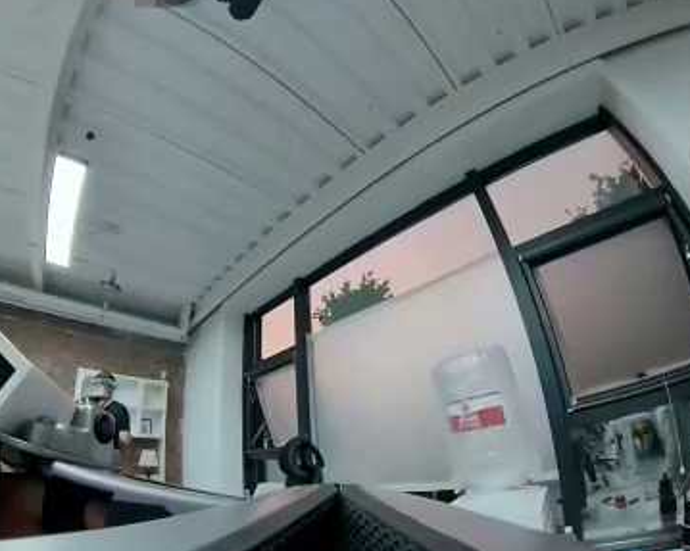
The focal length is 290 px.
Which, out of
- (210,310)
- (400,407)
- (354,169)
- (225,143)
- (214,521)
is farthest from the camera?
(210,310)

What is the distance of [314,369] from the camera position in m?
2.294

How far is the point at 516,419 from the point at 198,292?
341.0cm

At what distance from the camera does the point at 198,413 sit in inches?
106.31

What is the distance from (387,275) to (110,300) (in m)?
3.285

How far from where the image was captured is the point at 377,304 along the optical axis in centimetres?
208.6

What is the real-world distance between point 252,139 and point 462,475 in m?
2.136

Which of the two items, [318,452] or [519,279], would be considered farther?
[519,279]

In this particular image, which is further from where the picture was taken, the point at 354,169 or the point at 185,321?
the point at 185,321

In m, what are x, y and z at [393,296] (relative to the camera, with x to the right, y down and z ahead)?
(0.334, 0.141, 2.012)

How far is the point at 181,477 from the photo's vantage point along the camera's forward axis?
2493 millimetres

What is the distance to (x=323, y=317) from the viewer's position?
246.3 centimetres

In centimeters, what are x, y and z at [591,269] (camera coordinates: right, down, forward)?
(123.0, -9.4, 122.9)

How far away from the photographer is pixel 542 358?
1.140 m

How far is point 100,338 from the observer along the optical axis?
8.879 feet

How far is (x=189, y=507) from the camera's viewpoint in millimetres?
80

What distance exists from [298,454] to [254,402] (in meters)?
2.038

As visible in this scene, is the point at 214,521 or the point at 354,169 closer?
the point at 214,521

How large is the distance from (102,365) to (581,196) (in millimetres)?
4392

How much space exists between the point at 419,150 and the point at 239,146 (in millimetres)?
1154

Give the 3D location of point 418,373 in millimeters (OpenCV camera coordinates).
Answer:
(447, 581, 1651)

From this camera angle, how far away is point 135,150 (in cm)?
171.4

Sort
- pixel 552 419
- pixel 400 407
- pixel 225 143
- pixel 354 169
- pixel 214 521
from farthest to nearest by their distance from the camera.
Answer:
pixel 354 169, pixel 225 143, pixel 400 407, pixel 552 419, pixel 214 521
